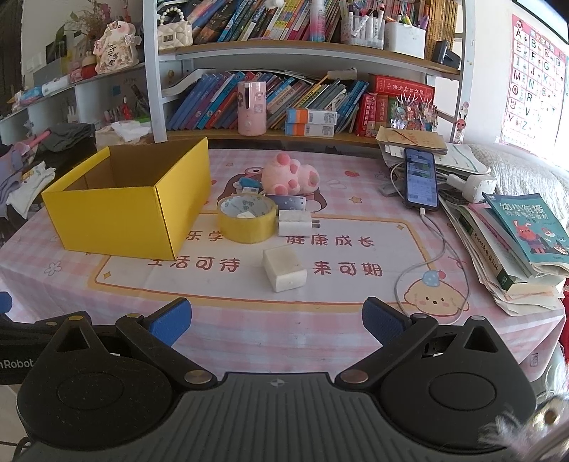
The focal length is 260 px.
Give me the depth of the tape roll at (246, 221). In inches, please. Around 15 inches.
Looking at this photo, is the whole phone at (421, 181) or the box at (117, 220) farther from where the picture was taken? Probably the whole phone.
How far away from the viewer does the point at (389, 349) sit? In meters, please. Approximately 0.07 meters.
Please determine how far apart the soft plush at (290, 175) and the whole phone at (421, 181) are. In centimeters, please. ~28 centimeters
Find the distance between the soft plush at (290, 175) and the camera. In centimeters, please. The soft plush at (290, 175) sits about 47 centimeters away.
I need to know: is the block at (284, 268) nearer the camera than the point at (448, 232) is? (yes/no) Yes.
